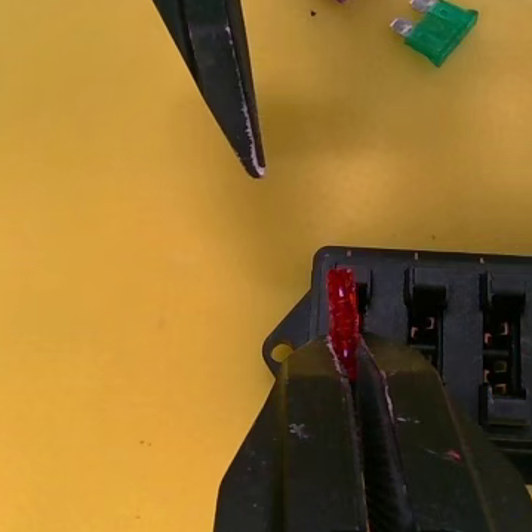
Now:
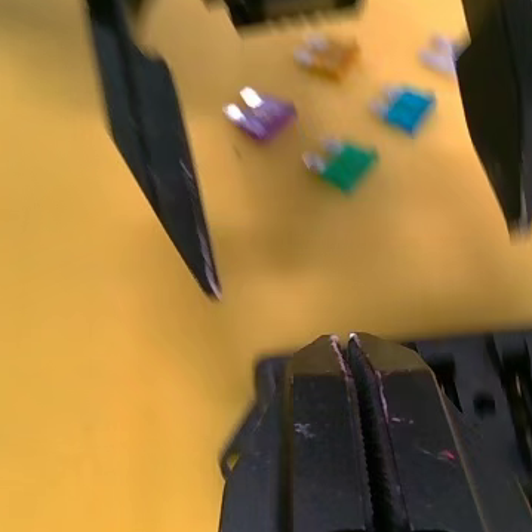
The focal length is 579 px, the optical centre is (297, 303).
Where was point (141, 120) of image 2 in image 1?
out of view
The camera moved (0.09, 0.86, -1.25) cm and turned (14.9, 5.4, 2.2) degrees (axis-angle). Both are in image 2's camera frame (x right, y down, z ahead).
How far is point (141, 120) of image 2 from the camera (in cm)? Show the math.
In image 1: out of view, so can't triangulate
Estimated depth: about 12.1 cm
